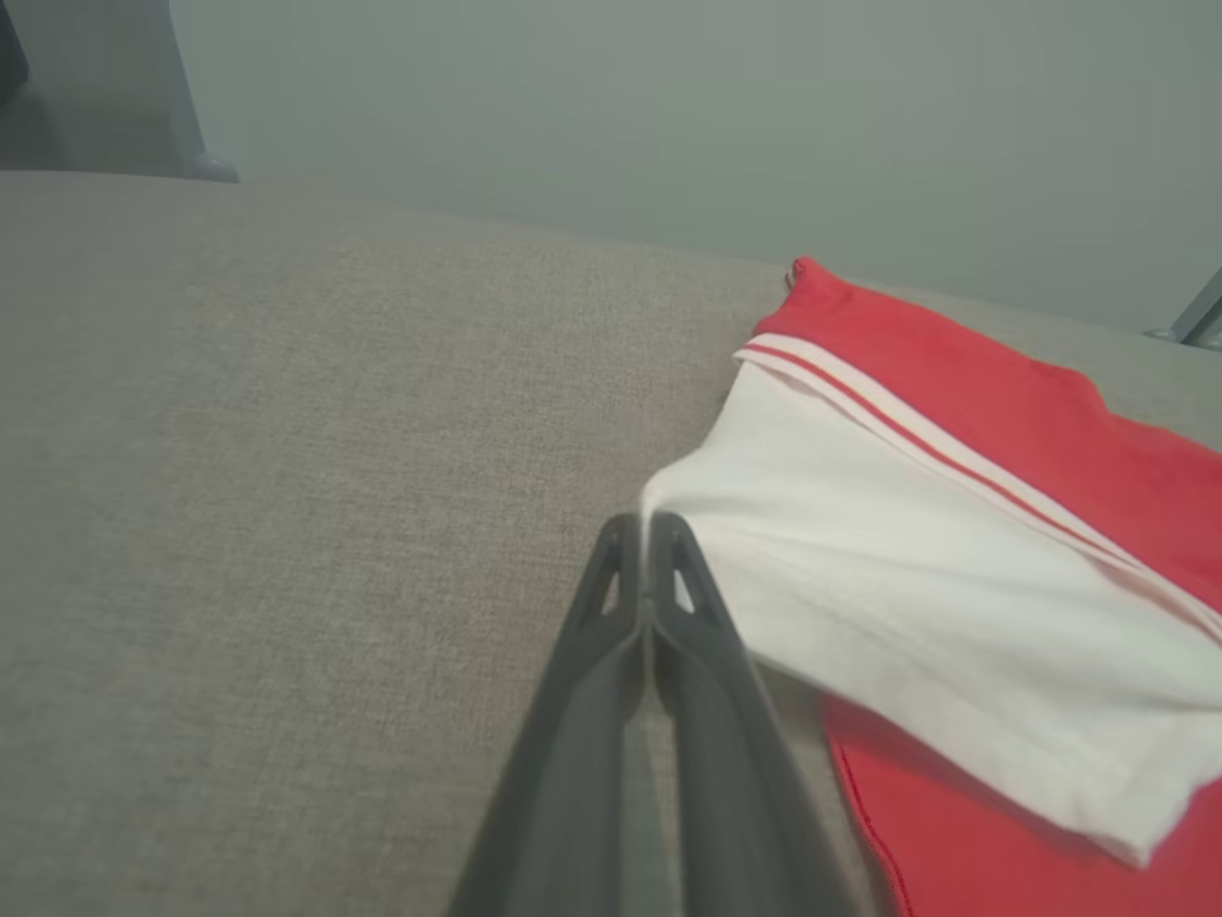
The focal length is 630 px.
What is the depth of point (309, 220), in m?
0.245
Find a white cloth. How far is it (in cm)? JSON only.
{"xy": [938, 613], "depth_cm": 13.2}
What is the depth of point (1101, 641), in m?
0.135
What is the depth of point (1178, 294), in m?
0.609
